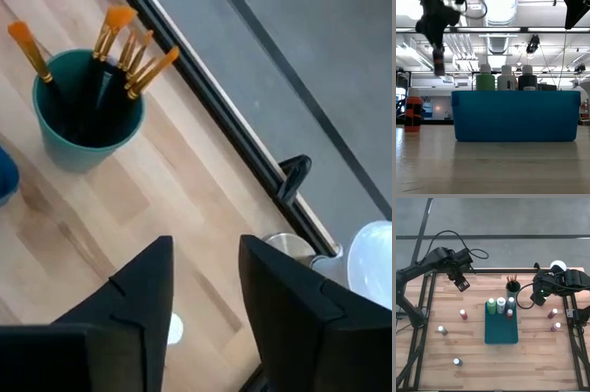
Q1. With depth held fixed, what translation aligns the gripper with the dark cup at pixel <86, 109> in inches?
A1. Go 3.8 inches to the left and 0.5 inches up.

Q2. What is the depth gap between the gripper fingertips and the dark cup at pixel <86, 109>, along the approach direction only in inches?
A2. 9.2 inches in the pointing direction.

